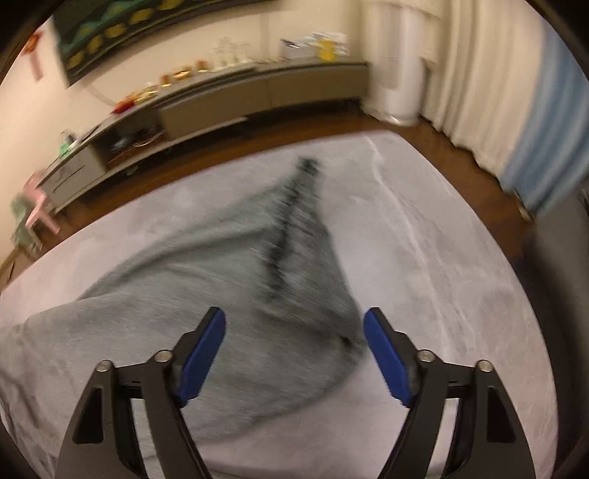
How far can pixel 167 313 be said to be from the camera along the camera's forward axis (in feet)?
0.64

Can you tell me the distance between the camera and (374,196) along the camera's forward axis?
0.852 ft

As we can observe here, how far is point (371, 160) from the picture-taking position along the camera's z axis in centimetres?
30.0

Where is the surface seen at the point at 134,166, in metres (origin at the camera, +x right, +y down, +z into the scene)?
(-1.148, -0.597, 1.258)

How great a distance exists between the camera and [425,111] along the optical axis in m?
1.27

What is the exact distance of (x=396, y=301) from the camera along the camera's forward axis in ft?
0.62

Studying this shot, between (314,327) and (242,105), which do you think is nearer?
(314,327)

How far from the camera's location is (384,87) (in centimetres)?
111.1

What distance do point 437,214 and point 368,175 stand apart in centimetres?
10.6

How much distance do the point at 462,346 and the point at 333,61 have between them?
1.46 meters

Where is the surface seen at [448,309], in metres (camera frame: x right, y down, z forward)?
(0.152, 0.059, 0.177)

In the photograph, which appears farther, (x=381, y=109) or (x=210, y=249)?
(x=381, y=109)

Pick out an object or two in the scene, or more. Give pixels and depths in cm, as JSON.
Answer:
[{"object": "grey table", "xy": [441, 258], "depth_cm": 20.8}]

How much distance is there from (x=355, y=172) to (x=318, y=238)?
0.12 metres

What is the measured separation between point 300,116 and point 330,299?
152.0 cm

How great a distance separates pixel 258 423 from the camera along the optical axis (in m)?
0.14

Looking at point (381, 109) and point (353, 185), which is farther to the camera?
point (381, 109)

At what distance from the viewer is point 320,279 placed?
0.20m
